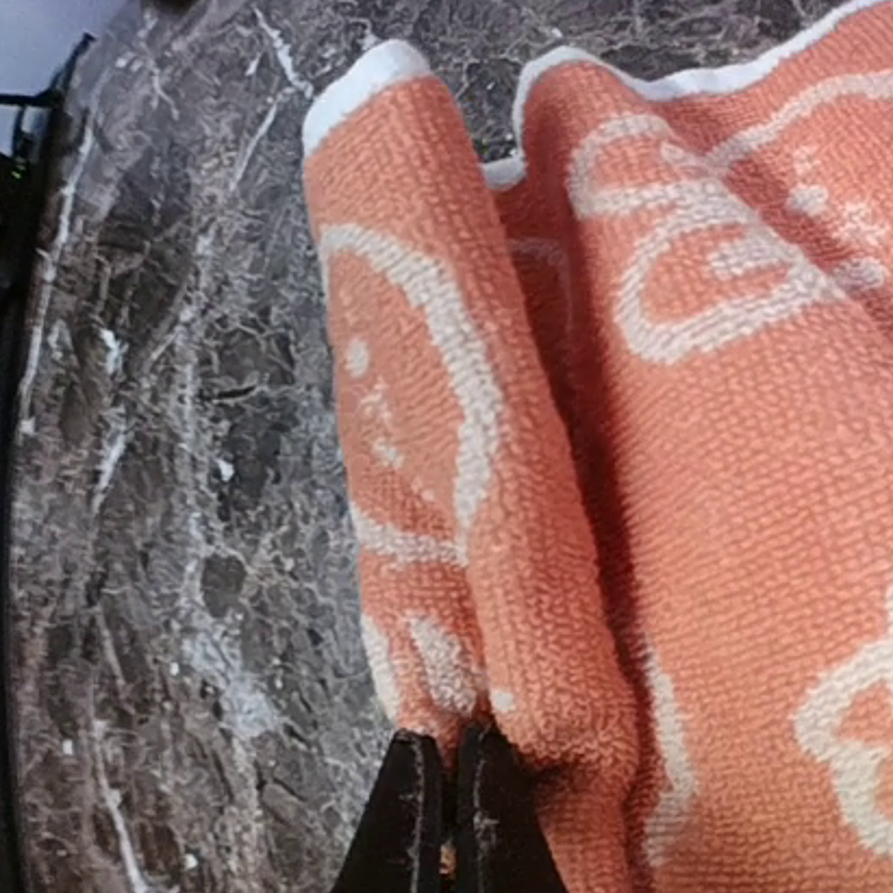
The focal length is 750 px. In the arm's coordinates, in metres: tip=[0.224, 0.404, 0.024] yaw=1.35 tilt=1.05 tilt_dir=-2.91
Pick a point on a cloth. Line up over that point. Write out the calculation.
Cloth: at (748, 396)
Spot straight below the gripper: (513, 753)
Error right in the picture ≈ 0.050 m
Error up in the picture ≈ 0.037 m
Picture right, in the arm's axes = (cos(yaw), sin(yaw)) = (cos(1.35), sin(1.35)) = (0.219, 0.976)
Picture up, in the arm's axes = (-sin(yaw), cos(yaw)) = (-0.976, 0.219)
Move = error right · picture right + error up · picture up = 0.050 · (0.219, 0.976) + 0.037 · (-0.976, 0.219) = (-0.025, 0.057) m
New position = tip + move = (0.224, 0.404) + (-0.025, 0.057) = (0.199, 0.461) m
Length of the move = √((-0.025)² + 0.057²) = 0.062 m
Lined up before the move (within 0.02 m)? 0.062 ≥ 0.02, so no
